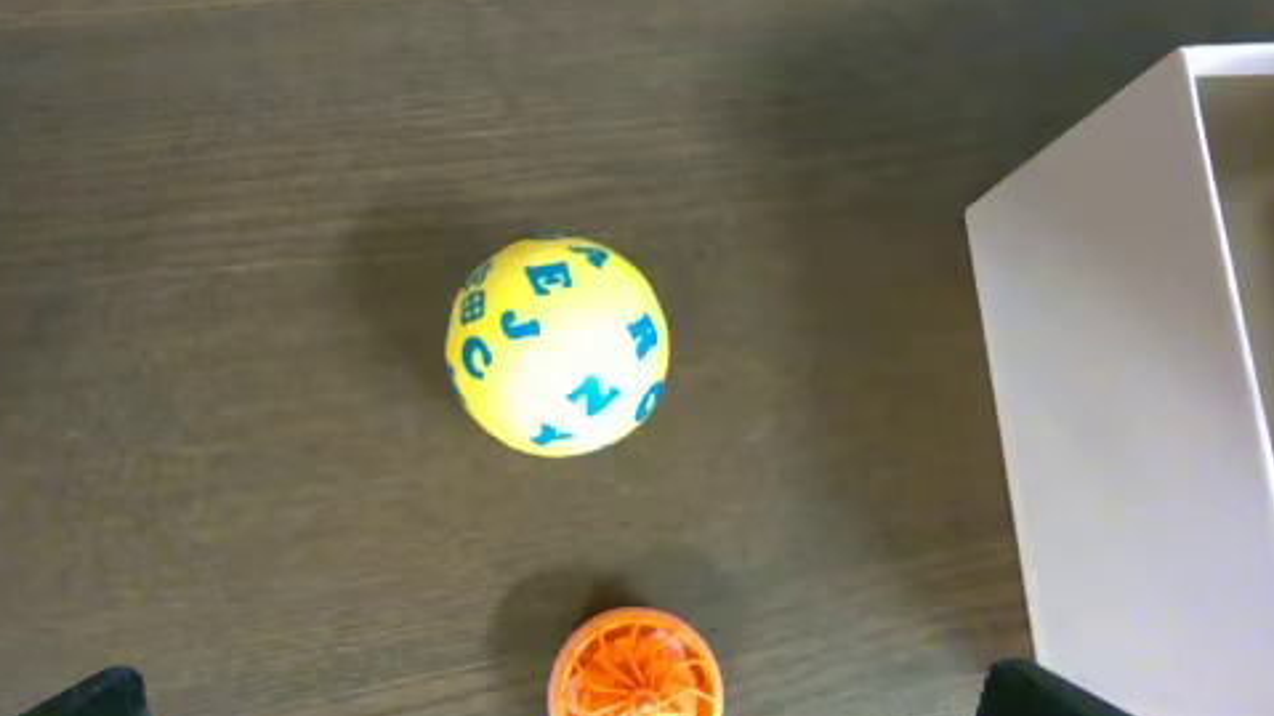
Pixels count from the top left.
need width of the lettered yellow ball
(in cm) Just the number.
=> 6.2
